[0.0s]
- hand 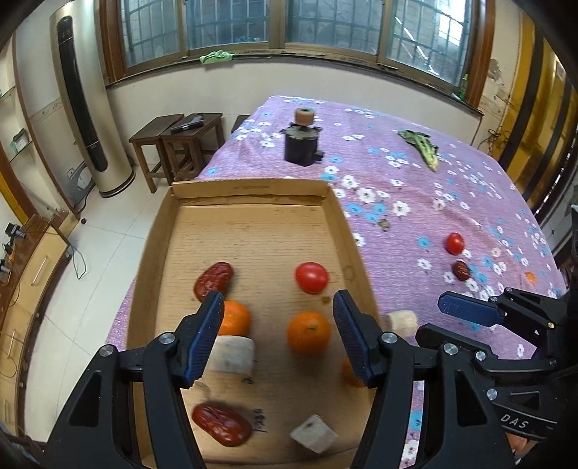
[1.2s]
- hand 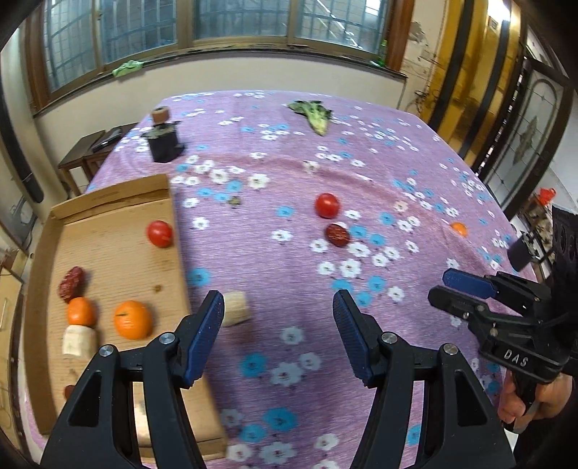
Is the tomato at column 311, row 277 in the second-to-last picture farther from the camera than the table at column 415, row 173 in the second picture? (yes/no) no
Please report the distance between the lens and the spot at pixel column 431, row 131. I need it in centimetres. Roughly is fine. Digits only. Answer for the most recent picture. 56
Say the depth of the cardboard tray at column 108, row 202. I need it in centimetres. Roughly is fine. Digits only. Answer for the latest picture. 24
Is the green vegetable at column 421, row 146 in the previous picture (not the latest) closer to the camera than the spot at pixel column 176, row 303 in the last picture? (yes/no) no
